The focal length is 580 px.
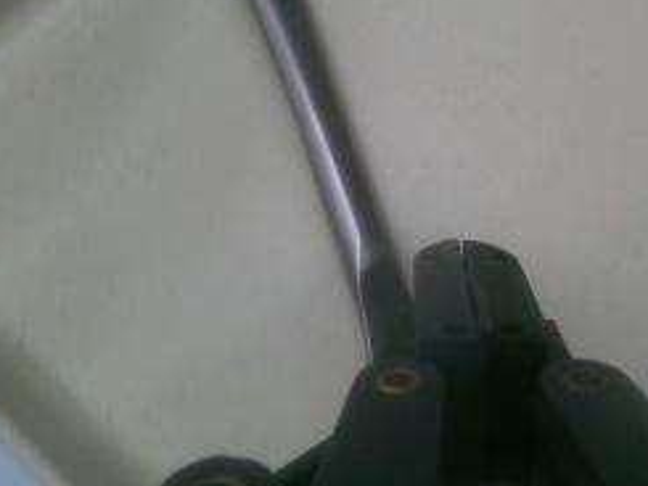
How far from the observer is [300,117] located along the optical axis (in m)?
0.13

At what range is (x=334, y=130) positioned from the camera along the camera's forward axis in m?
0.12

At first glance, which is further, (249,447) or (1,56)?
(1,56)

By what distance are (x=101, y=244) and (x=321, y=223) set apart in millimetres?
45

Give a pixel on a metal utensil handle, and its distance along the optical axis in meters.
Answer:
[321, 136], 0.125 meters

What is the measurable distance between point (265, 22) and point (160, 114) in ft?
0.10

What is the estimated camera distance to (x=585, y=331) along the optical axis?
4.37 inches

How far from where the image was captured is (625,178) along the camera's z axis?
0.386 ft

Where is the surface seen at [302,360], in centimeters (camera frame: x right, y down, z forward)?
(-0.4, 2.3, 11.5)

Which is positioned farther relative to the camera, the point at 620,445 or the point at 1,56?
the point at 1,56

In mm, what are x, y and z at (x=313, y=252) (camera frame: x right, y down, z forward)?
(-2, 2, 120)

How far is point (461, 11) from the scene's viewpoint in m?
0.13

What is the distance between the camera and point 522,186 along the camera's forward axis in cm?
11.9

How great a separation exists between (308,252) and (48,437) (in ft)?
0.20

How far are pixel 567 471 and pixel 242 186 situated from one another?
0.09 metres

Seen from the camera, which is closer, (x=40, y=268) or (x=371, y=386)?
(x=371, y=386)

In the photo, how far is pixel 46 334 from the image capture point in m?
0.12

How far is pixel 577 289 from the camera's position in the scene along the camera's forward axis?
113 millimetres
